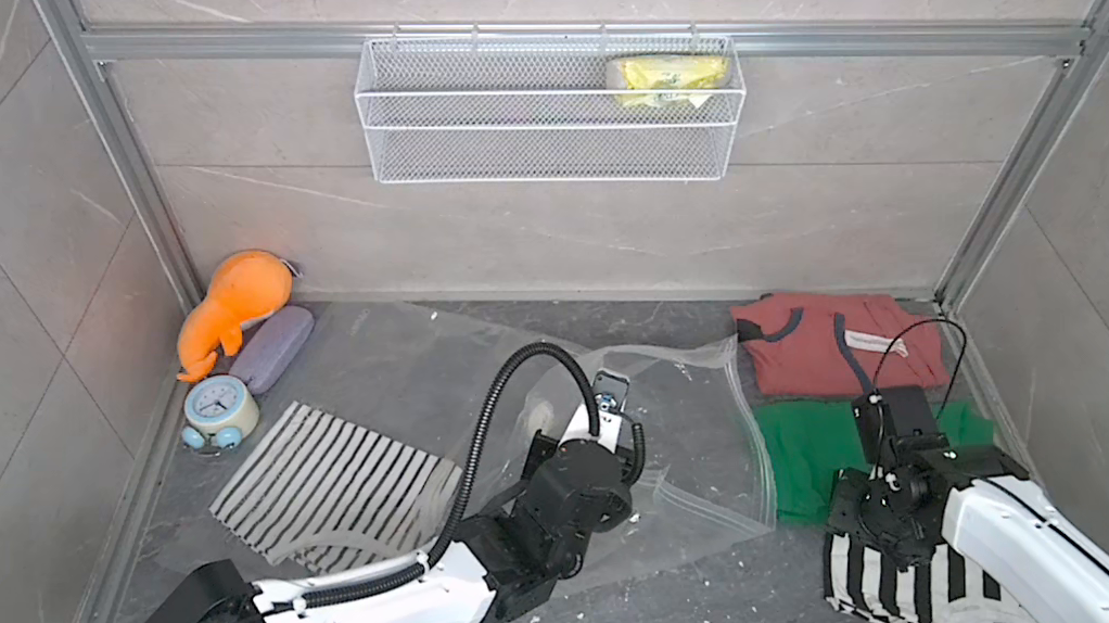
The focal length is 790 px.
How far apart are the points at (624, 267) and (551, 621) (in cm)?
56.2
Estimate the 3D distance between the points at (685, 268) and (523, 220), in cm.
27.7
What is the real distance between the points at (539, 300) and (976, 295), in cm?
68.6
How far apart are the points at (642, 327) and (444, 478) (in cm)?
39.3
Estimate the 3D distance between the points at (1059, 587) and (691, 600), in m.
0.46
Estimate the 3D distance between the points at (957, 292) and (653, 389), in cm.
53.4
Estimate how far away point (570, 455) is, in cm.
62.8
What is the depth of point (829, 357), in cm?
113.5
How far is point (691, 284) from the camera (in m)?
1.26
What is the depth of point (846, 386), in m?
1.11
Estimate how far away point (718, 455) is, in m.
1.04
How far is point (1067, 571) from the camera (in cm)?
50.9
